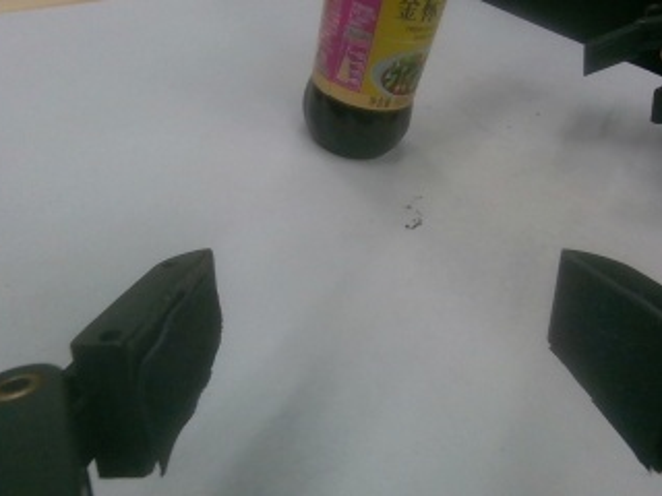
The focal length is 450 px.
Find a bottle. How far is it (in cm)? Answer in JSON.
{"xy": [375, 32], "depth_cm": 21.4}
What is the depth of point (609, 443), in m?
0.174
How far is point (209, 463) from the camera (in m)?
0.141
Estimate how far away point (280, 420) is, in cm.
15.5
